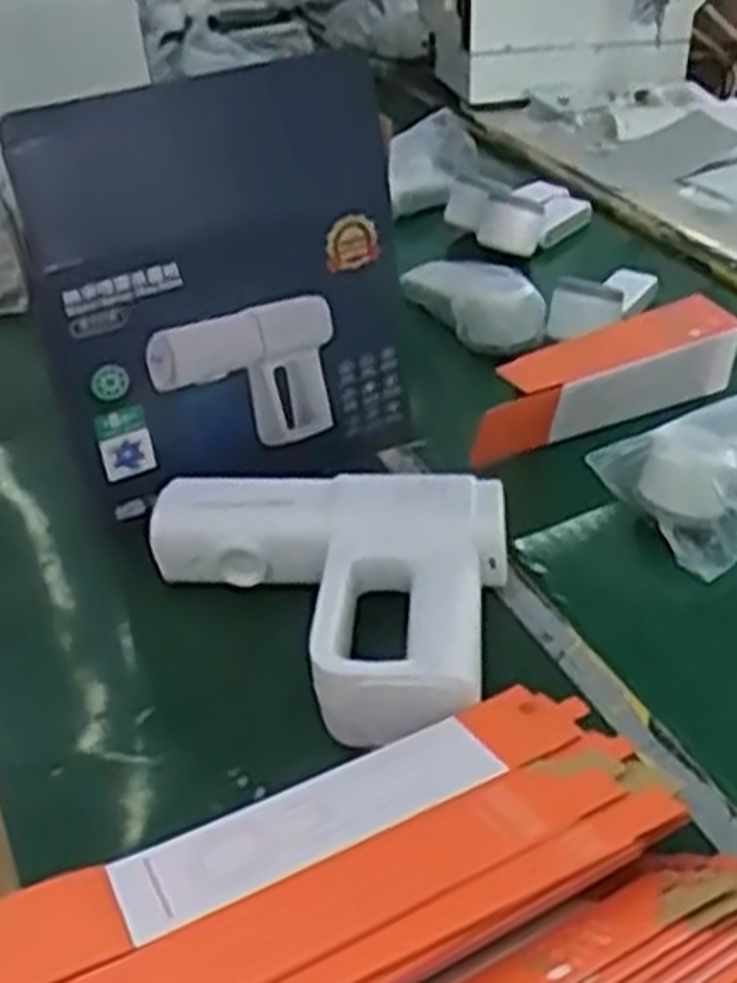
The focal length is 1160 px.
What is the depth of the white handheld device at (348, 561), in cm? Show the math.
Opposite edges: (153, 559), (508, 559)
Actual size: about 20.4 cm
Size in the image = 508 - 153 = 355 px
Depth = focal length * actual size / size in the image = 1160 * 20.4 / 355 = 66.7 cm
